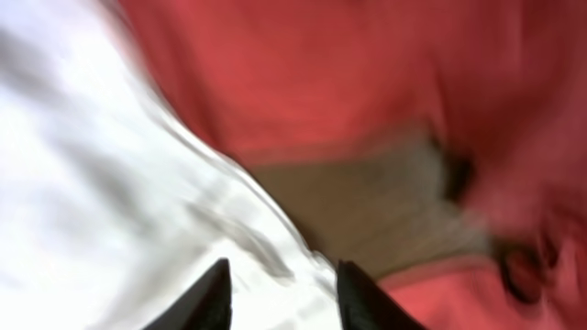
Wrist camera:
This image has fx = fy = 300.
Is the gap between the fingertips and the white cloth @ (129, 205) smaller than 10 cm?
=> no
Is the gap between the fingertips and the red garment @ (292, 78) smaller than 4 cm?
=> no
